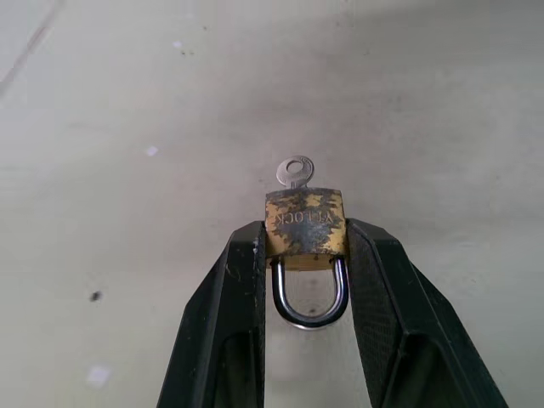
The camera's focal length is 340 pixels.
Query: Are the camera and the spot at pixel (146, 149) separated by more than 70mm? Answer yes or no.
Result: Yes.
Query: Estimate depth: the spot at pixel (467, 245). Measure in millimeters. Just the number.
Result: 109
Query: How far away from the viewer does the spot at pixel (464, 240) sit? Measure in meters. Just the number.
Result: 0.11
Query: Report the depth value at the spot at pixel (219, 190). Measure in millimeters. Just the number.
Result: 136
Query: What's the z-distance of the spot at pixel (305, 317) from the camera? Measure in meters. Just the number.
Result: 0.08
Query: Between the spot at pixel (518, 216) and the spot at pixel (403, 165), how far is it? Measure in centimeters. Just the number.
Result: 4
